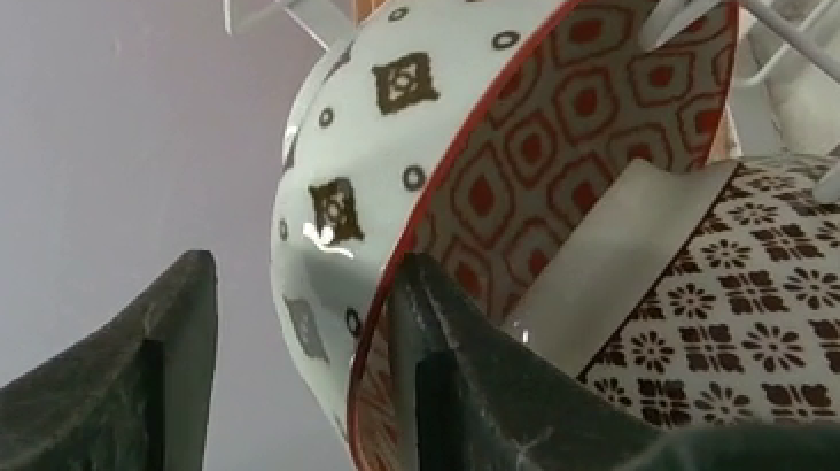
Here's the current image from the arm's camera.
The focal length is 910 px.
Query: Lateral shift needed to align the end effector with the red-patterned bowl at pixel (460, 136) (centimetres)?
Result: 2.4 centimetres to the right
